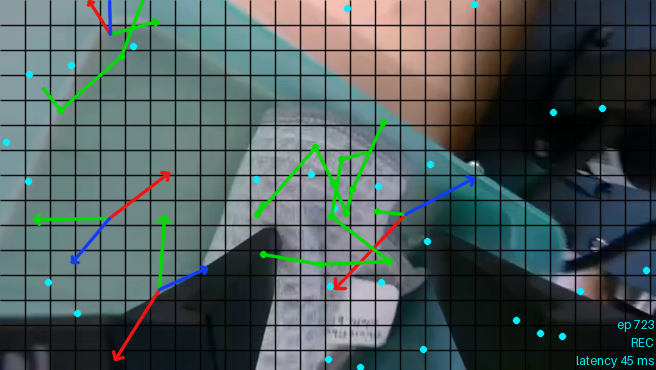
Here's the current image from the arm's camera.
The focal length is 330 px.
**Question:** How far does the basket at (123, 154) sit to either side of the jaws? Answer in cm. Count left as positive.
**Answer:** 9.1

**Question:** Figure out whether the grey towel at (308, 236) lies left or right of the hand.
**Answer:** left

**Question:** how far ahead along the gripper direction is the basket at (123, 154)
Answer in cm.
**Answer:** 3.0

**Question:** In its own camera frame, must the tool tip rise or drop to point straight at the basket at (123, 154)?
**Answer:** up

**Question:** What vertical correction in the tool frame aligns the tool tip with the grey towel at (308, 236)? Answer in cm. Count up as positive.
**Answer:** 0.3

